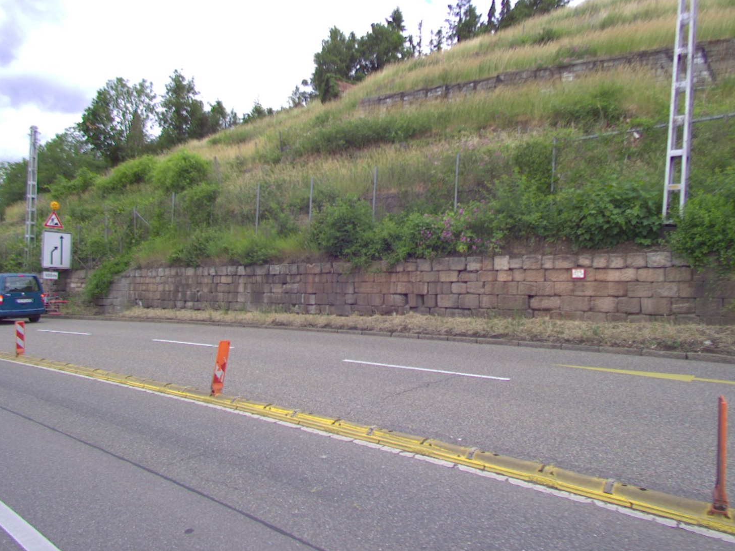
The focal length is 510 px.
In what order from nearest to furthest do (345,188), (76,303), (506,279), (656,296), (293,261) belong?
(656,296) → (506,279) → (293,261) → (345,188) → (76,303)

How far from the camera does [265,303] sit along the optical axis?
15.6 metres

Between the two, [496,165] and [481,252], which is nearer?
[481,252]

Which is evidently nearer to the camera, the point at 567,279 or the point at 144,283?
the point at 567,279

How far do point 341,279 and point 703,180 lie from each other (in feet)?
27.8

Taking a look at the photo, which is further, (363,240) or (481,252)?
(363,240)

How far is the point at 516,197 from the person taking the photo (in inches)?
457

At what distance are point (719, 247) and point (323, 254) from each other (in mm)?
9097

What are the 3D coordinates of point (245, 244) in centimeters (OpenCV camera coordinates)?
(-392, -95, 1614)

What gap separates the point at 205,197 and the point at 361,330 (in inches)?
374

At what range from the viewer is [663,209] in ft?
33.1

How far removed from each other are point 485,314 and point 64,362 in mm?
8719

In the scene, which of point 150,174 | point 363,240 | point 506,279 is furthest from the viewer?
point 150,174

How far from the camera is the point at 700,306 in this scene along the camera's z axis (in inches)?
354

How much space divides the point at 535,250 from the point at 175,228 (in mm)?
14608

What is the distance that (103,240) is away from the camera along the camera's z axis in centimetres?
2277

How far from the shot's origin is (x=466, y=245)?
11.6 metres

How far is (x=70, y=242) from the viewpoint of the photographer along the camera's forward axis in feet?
73.3

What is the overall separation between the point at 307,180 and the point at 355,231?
233 inches

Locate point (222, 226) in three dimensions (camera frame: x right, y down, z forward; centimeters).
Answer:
(-563, -187, 1946)

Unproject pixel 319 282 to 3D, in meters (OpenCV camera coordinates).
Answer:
(-1.34, 0.19, 14.23)

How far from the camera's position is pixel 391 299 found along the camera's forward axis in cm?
1289

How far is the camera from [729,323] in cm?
870
